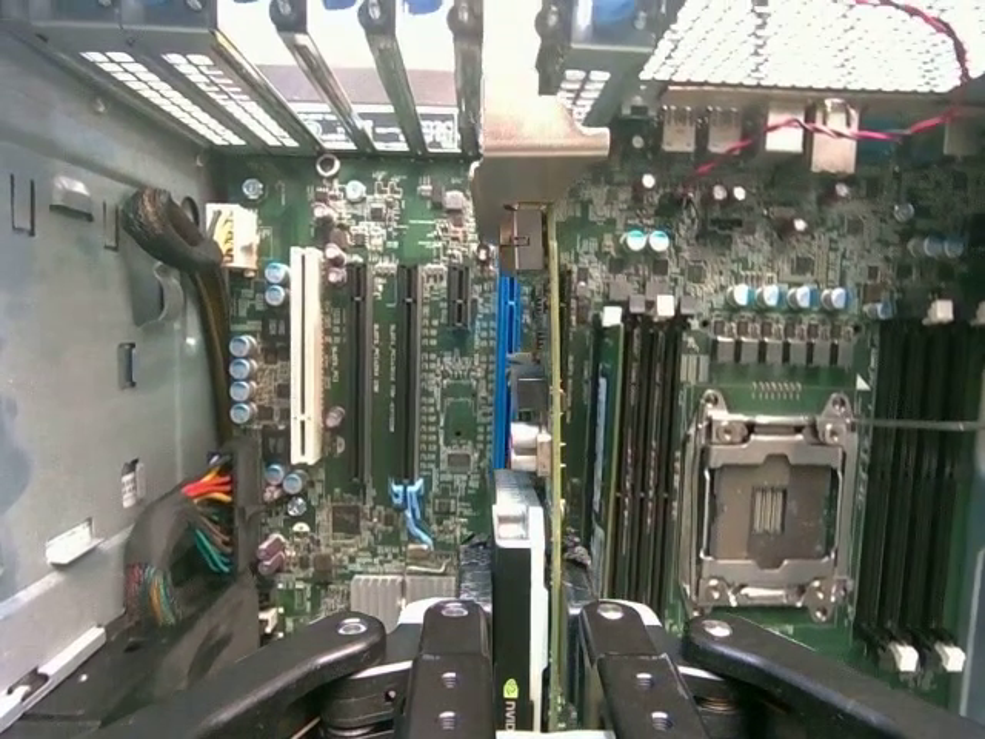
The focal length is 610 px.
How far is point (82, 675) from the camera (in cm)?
16.1
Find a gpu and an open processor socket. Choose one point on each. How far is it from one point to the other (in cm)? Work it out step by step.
Gpu: pixel (525, 601), depth ~ 12.6 cm
Open processor socket: pixel (765, 499), depth ~ 26.1 cm
Offset in the image plane ~ 11.2 cm
Depth offset = 26.1 - 12.6 = 13.5 cm
Total distance = sqrt(offset in the image plane**2 + depth offset**2) = sqrt(11.2**2 + 13.5**2) = 17.5 cm
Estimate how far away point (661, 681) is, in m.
0.084
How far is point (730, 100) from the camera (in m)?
0.221
